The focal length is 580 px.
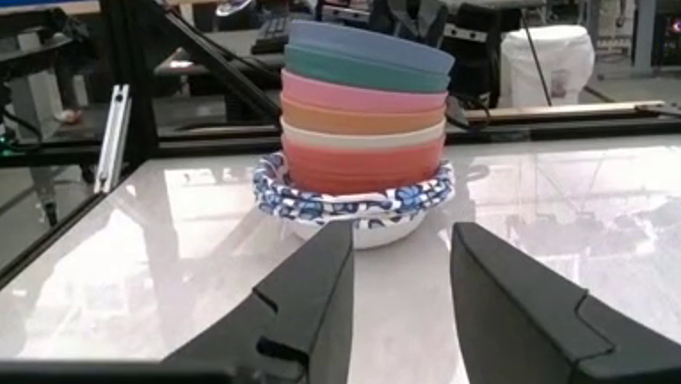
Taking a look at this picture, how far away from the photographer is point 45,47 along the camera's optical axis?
38.03 inches

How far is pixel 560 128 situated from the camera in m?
0.816

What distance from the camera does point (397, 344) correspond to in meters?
0.412

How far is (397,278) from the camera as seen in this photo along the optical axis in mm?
490

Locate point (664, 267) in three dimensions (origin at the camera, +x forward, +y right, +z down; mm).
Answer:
(472, 266, 62)

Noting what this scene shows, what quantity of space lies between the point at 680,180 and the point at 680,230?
0.431ft

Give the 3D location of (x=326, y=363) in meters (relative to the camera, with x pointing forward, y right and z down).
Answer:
(0.073, -0.002, 0.021)

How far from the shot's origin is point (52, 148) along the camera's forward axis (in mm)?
908

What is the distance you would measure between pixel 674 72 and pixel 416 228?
4.909m

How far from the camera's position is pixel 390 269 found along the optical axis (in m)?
0.503

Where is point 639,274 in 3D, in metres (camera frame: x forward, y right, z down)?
(0.463, 0.240, 0.066)

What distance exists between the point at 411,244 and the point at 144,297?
24.0cm

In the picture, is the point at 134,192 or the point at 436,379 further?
the point at 134,192

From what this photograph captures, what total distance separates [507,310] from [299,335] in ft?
0.092

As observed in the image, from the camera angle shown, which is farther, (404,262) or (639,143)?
(639,143)

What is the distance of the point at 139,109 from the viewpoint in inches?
30.94

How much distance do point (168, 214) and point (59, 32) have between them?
57.8 cm

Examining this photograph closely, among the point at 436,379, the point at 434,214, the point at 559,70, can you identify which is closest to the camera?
the point at 436,379

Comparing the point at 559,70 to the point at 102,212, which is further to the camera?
the point at 559,70

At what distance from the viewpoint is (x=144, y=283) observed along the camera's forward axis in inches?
20.31

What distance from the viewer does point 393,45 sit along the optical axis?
1.548 feet

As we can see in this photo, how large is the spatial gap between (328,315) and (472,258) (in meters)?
0.028

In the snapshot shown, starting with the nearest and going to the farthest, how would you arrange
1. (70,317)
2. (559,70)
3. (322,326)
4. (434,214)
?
(322,326)
(70,317)
(434,214)
(559,70)
